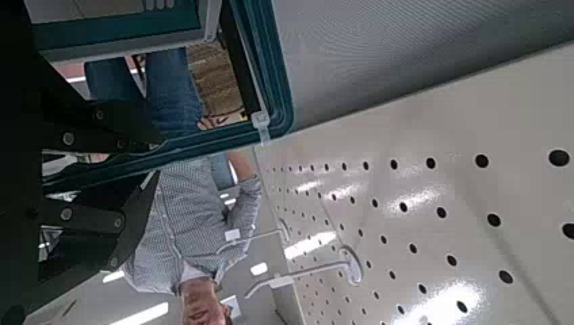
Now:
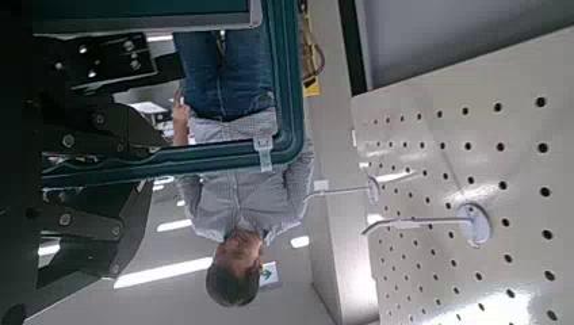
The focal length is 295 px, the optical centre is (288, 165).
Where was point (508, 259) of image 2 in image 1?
[376, 296]
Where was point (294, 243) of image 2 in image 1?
[254, 270]
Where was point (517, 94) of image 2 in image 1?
[352, 157]
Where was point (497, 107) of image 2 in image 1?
[344, 166]
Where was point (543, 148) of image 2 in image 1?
[375, 203]
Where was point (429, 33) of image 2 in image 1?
[301, 91]
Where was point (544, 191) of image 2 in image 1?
[383, 239]
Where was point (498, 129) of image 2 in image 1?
[347, 184]
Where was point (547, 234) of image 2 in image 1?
[392, 275]
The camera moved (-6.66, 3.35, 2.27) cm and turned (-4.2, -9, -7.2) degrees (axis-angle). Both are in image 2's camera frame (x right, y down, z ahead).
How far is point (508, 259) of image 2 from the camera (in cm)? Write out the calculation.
In image 1: (376, 296)
Lens distortion: small
With the camera's turn undone = (376, 296) rotated by (4.2, 9, 7.2) degrees = (409, 290)
Disparity in x = 409 - 508 = -99 px
Pixels from centre = 409 - 288 = 121 px
Depth = (focal length * move right - pixels from centre * move ahead) / disparity = (295 * (-6.66) - 121 * 2.27) / (-99) = (-1964.7 - 274.67) / (-99) = -2239.37 / (-99) = 22.6 cm
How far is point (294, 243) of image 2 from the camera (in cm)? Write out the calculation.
In image 1: (254, 270)
Lens distortion: small
With the camera's turn undone = (254, 270) rotated by (4.2, 9, 7.2) degrees = (289, 243)
Disparity in x = 289 - 294 = -5 px, too small to triangulate
Depth: about 339.7 cm
